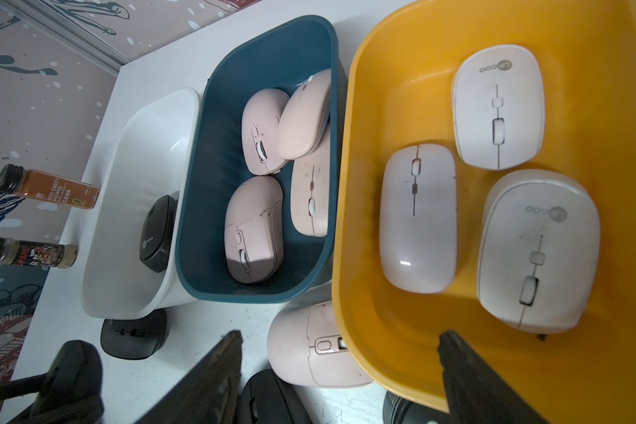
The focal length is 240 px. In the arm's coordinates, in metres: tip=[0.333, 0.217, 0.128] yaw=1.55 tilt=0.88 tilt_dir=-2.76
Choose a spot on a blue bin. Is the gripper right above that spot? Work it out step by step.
Blue bin: at (266, 37)
Spot straight below the gripper: (402, 318)
Error right in the picture: about -0.109 m
Error up in the picture: about 0.252 m
Picture right, in the arm's axes = (cos(yaw), sin(yaw)) = (cos(1.55), sin(1.55)) = (0.021, 1.000)
Picture up, in the arm's axes = (-sin(yaw), cos(yaw)) = (-1.000, 0.021)
Move = error right * picture right + error up * picture up = -0.109 * (0.021, 1.000) + 0.252 * (-1.000, 0.021) = (-0.254, -0.104) m
Target = tip + move = (0.333, 0.217) + (-0.254, -0.104) = (0.079, 0.113) m
Length of the move = sqrt((-0.254)^2 + (-0.104)^2) = 0.274 m
Lined up (within 0.02 m)? 0.274 >= 0.02, so no
